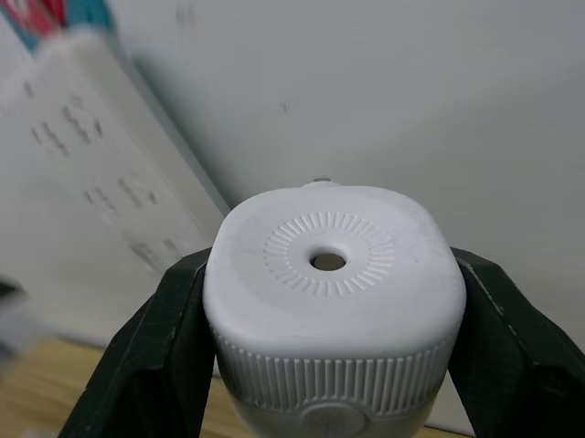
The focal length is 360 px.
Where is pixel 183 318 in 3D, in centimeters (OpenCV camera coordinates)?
(-2.0, 1.9, 6.6)

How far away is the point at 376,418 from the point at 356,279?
0.028 m

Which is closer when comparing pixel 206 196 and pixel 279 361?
pixel 279 361

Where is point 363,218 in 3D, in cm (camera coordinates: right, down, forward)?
(1.7, 0.1, 8.9)

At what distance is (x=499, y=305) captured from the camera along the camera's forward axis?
6.7 cm

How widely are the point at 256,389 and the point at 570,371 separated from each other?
0.054 meters

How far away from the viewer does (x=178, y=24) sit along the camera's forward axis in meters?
0.158

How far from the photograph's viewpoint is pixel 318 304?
0.068 meters

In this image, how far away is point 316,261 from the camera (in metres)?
0.085

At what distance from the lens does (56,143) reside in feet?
0.600

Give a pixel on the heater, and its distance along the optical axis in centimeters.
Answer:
(333,284), 7.3 centimeters

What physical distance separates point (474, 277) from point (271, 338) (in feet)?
0.148

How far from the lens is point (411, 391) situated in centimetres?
6.8

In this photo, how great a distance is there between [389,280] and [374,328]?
0.012 meters

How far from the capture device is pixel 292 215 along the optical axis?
91mm

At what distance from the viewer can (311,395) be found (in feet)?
0.218

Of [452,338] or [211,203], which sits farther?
[211,203]

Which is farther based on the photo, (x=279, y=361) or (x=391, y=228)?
(x=391, y=228)
